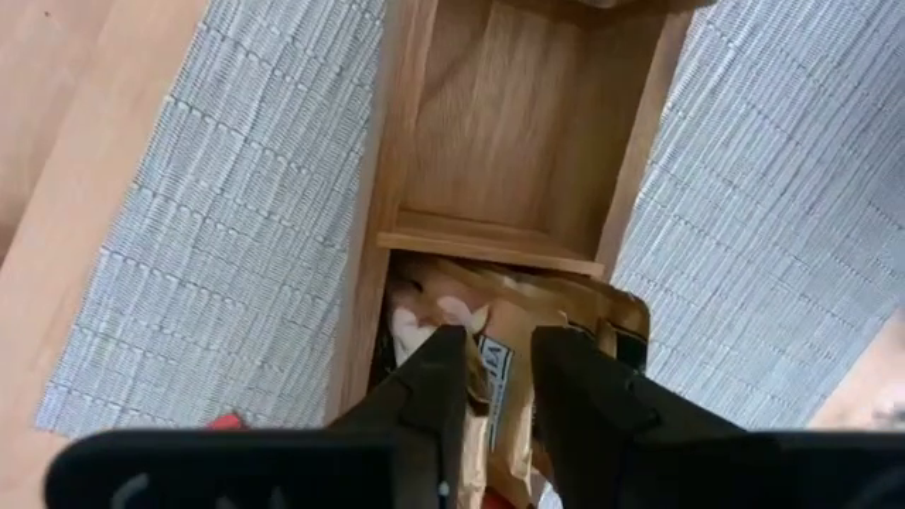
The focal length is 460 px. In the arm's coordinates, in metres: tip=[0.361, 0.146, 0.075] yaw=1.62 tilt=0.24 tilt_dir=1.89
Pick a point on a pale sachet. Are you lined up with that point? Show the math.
Pale sachet: pixel (545, 314)
Spot straight below the gripper: (491, 326)
Gap right in the image ≈ 0.014 m
Gap up in the image ≈ 0.002 m
Image right, in the arm's axes = (cos(yaw), sin(yaw)) = (cos(1.62), sin(1.62)) = (-0.049, 0.999)
Image up, in the arm's axes = (-sin(yaw), cos(yaw)) = (-0.999, -0.049)
Move = gap right * image right + gap up * image up = 0.014 * (-0.049, 0.999) + 0.002 * (-0.999, -0.049) = (-0.003, 0.014) m
New position = tip + move = (0.361, 0.146) + (-0.003, 0.014) = (0.358, 0.160) m
Length of the move = sqrt((-0.003)^2 + 0.014^2) = 0.014 m
Lined up (within 0.02 m)? 0.014 < 0.02, so yes
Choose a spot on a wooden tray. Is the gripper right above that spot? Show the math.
Wooden tray: pixel (509, 127)
Spot straight below the gripper: (491, 326)
Gap right in the image ≈ 0.024 m
Gap up in the image ≈ 0.046 m
Image right, in the arm's axes = (cos(yaw), sin(yaw)) = (cos(1.62), sin(1.62)) = (-0.049, 0.999)
Image up, in the arm's axes = (-sin(yaw), cos(yaw)) = (-0.999, -0.049)
Move = gap right * image right + gap up * image up = 0.024 * (-0.049, 0.999) + 0.046 * (-0.999, -0.049) = (-0.047, 0.022) m
New position = tip + move = (0.361, 0.146) + (-0.047, 0.022) = (0.314, 0.168) m
Length of the move = sqrt((-0.047)^2 + 0.022^2) = 0.052 m
Lined up (within 0.02 m)? 0.052 >= 0.02, so no
